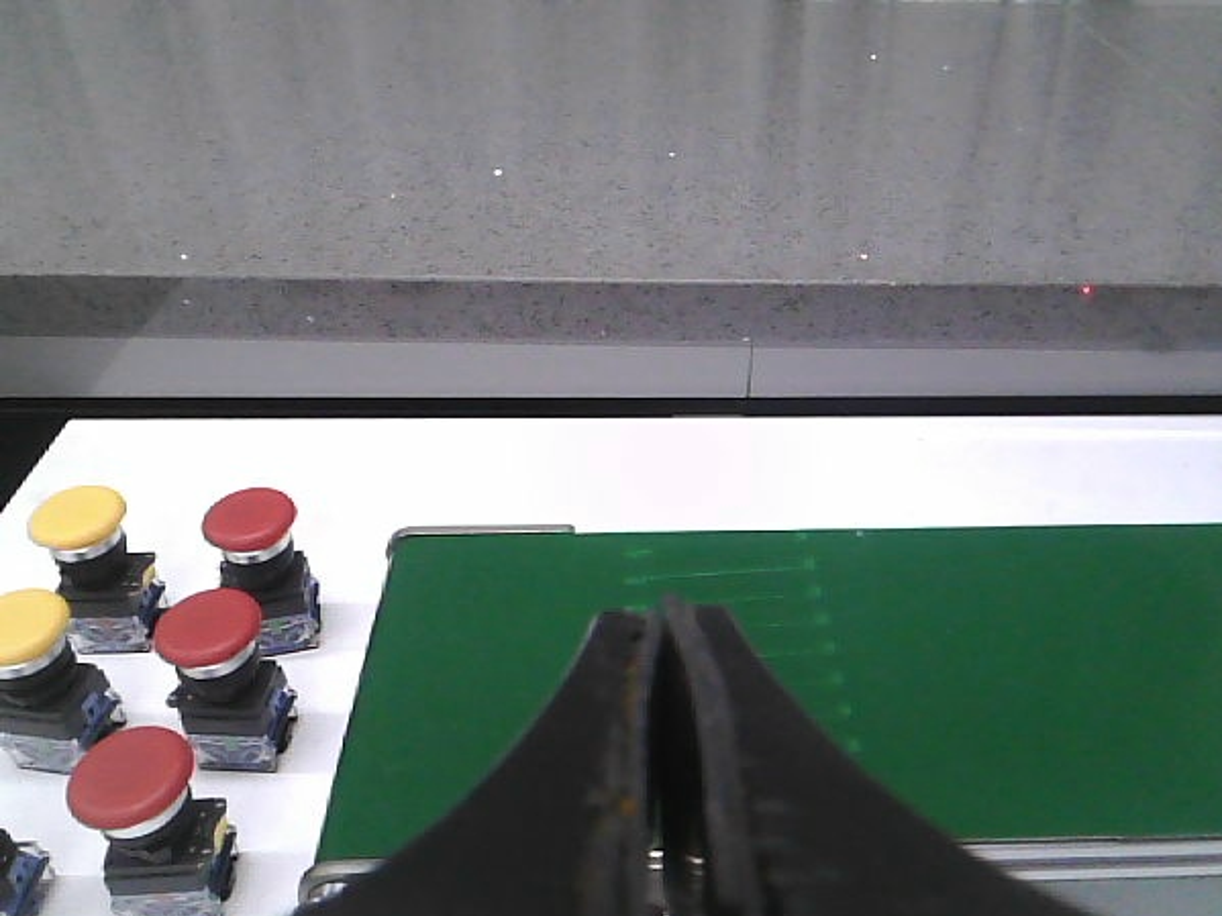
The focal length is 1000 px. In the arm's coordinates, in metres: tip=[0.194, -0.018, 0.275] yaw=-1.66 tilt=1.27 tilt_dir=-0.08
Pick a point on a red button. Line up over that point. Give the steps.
Red button: pixel (137, 770)
Where the gripper would land: below the picture
Error right in the picture ≈ -0.164 m
Error up in the picture ≈ 0.127 m
Picture right, in the arm's axes = (cos(yaw), sin(yaw)) = (cos(-1.66), sin(-1.66)) = (-0.089, -0.996)
Picture up, in the arm's axes = (-sin(yaw), cos(yaw)) = (0.996, -0.089)
Move = error right * picture right + error up * picture up = -0.164 * (-0.089, -0.996) + 0.127 * (0.996, -0.089) = (0.141, 0.152) m
Goal = tip + move = (0.194, -0.018) + (0.141, 0.152) = (0.335, 0.134) m
Distance to move = sqrt(0.141^2 + 0.152^2) = 0.207 m
Lined up before the move (within 0.02 m)? 0.207 >= 0.02, so no
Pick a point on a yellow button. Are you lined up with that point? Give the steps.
Yellow button: pixel (78, 519)
Where the gripper would land: below the picture
Error right in the picture ≈ -0.239 m
Error up in the picture ≈ 0.251 m
Picture right, in the arm's axes = (cos(yaw), sin(yaw)) = (cos(-1.66), sin(-1.66)) = (-0.089, -0.996)
Picture up, in the arm's axes = (-sin(yaw), cos(yaw)) = (0.996, -0.089)
Move = error right * picture right + error up * picture up = -0.239 * (-0.089, -0.996) + 0.251 * (0.996, -0.089) = (0.271, 0.216) m
Goal = tip + move = (0.194, -0.018) + (0.271, 0.216) = (0.465, 0.198) m
Distance to move = sqrt(0.271^2 + 0.216^2) = 0.347 m
Lined up (within 0.02 m)? 0.347 >= 0.02, so no
